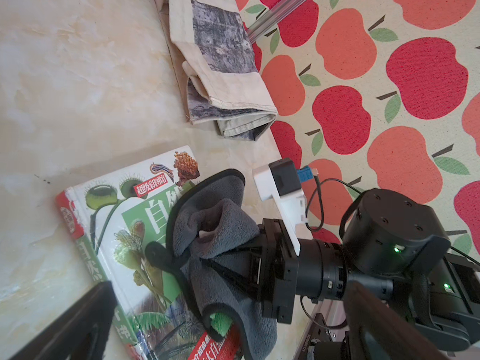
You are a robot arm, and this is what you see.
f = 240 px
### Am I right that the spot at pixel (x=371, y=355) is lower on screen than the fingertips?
Yes

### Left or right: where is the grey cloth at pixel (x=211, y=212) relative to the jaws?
Left

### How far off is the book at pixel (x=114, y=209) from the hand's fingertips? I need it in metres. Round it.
About 0.18 m

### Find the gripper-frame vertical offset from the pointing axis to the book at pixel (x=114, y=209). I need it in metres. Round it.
Down by 0.06 m

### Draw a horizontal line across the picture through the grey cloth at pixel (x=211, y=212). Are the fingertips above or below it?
Below

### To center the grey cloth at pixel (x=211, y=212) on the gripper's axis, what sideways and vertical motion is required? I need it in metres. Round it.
Left by 0.02 m, down by 0.09 m

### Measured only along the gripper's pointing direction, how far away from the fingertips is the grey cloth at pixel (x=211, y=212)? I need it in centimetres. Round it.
About 16 cm

